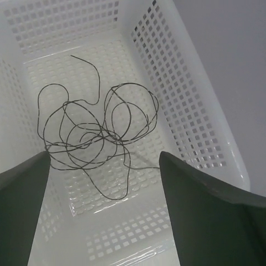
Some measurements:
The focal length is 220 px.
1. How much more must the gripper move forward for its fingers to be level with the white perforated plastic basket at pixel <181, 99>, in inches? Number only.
6.1
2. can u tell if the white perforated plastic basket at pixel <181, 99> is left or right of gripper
right
